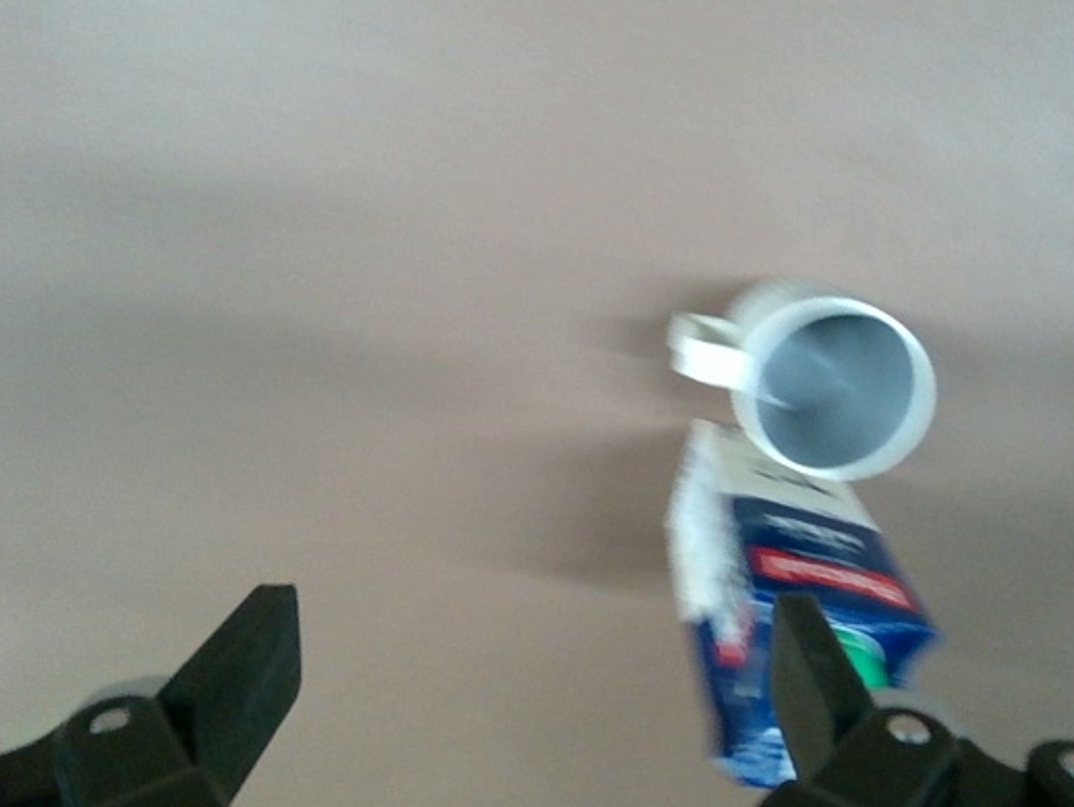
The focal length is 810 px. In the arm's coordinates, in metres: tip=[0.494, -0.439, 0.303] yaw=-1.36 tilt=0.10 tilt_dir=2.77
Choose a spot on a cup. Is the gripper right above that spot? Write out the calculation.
Cup: at (832, 380)
Where the gripper would land: (598, 351)
Gap right in the image ≈ 0.131 m
Gap up in the image ≈ -0.018 m
Image right, in the arm's axes = (cos(yaw), sin(yaw)) = (cos(-1.36), sin(-1.36)) = (0.209, -0.978)
Image up, in the arm's axes = (-sin(yaw), cos(yaw)) = (0.978, 0.209)
Move = gap right × image right + gap up × image up = 0.131 × (0.209, -0.978) + (-0.018) × (0.978, 0.209) = (0.010, -0.132) m
Target = tip + move = (0.494, -0.439) + (0.010, -0.132) = (0.504, -0.571) m
Length of the move = √(0.010² + (-0.132)²) = 0.132 m
Lined up (within 0.02 m)? 0.132 ≥ 0.02, so no
